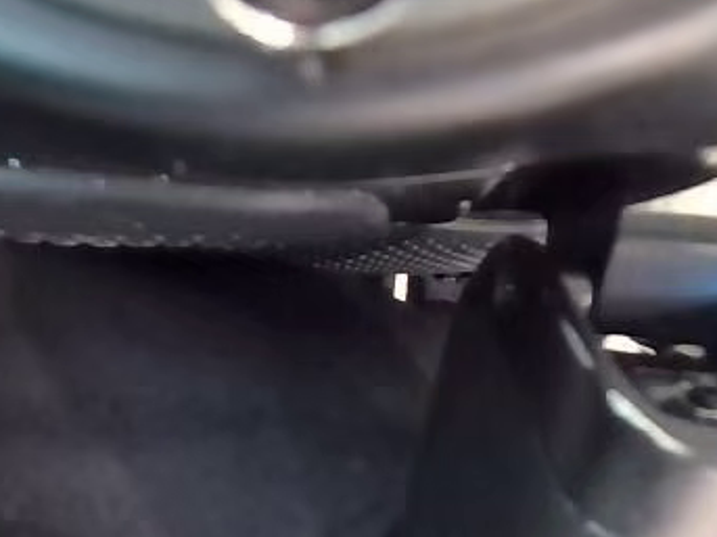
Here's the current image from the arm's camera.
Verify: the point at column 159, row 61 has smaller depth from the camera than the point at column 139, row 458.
yes
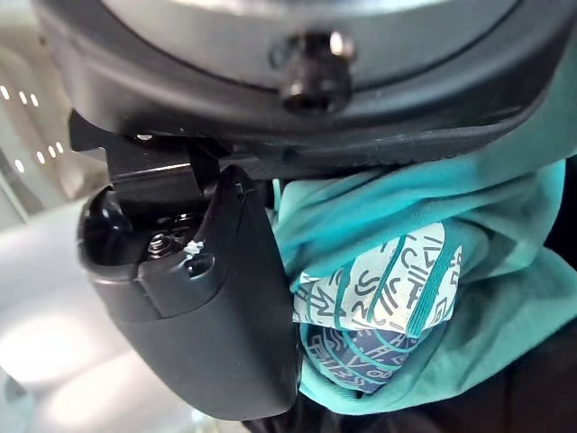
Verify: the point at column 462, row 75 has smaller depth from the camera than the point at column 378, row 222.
yes
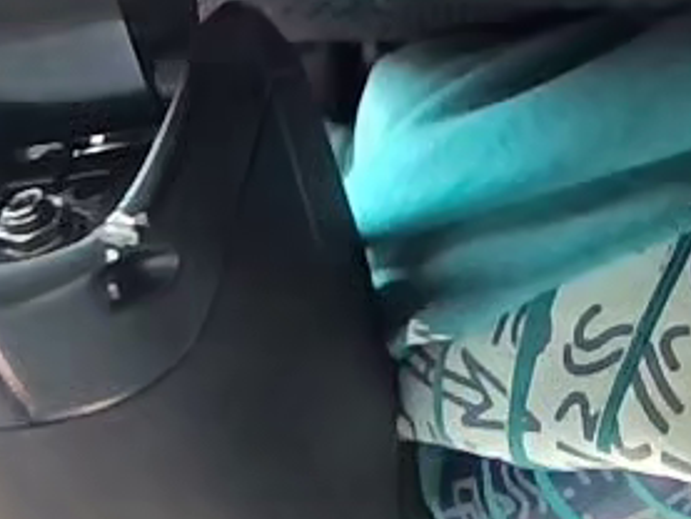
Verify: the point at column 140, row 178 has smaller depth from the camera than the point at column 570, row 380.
yes
